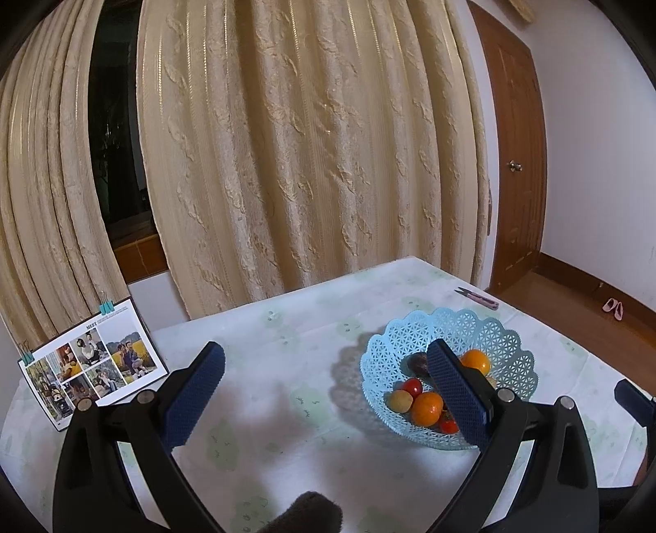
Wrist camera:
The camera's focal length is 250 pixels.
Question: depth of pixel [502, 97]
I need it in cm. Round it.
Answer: That's 97 cm.

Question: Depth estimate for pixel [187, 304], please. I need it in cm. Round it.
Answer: It's roughly 62 cm from the lens.

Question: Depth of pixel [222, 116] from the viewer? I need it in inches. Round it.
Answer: Roughly 18 in from the viewpoint.

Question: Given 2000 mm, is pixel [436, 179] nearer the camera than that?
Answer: Yes

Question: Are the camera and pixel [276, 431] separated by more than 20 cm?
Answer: Yes

